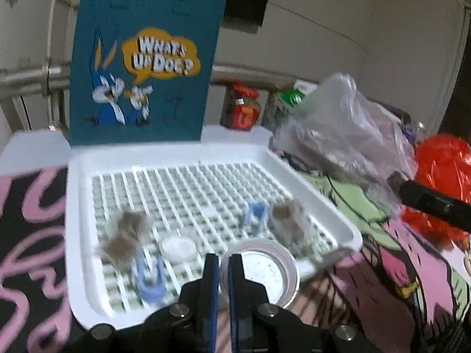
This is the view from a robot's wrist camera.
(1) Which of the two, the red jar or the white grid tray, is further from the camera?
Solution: red jar
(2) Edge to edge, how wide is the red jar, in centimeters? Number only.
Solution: 8.6
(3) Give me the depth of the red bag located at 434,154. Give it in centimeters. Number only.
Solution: 36.6
